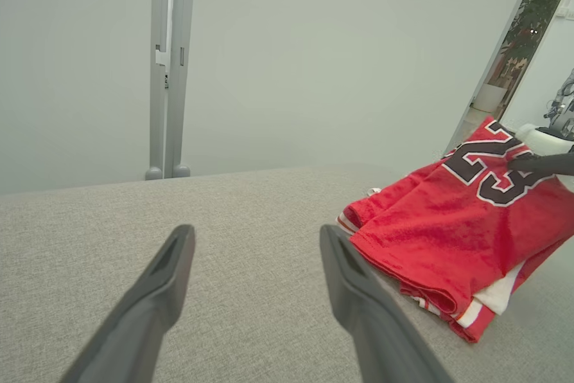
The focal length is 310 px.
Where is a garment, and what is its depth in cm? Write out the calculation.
Position in the image: (453, 220)
Edge pixels: (399, 287), (530, 151)
Apparent size = √((530 − 399)² + (287 − 151)²) = 189 px
Physical size ≈ 19.2 cm
Depth = focal length × physical size ÷ apparent size = 310 × 19.2 ÷ 189 = 31.5 cm
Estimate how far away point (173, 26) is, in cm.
61.1
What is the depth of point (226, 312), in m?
0.242
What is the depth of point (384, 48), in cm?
85.3
